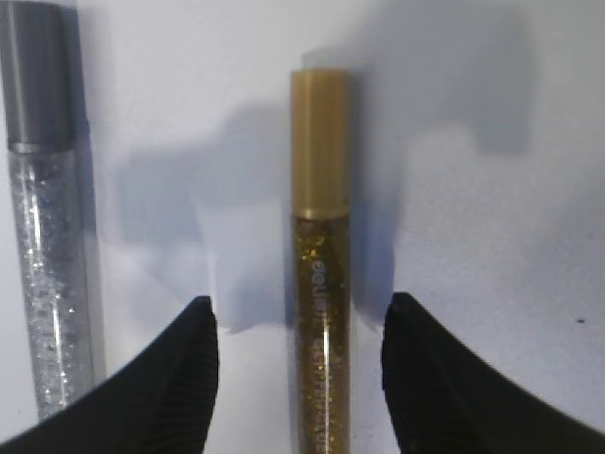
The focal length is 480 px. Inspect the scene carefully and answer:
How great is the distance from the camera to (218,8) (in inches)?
4.13

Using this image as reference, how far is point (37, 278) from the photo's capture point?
119 mm

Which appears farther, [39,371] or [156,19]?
[39,371]

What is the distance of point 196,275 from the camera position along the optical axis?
0.421 ft

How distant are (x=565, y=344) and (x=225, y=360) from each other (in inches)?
3.55

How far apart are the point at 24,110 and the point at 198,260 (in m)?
0.053

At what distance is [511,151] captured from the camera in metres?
0.111

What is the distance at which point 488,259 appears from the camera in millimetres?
120

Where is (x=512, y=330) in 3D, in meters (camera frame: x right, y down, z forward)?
(0.054, 0.027, 0.126)

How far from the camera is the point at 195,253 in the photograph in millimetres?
126

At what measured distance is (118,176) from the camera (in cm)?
12.0

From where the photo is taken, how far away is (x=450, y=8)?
0.101 m

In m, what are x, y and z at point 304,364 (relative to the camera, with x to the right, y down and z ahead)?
(0.001, 0.034, 0.122)

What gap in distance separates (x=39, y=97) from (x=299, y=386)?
93mm

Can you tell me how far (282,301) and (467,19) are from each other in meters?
0.081

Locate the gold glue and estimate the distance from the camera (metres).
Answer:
(320, 266), 0.112 metres

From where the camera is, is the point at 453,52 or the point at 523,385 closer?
the point at 453,52

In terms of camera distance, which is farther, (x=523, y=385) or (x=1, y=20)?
(x=523, y=385)
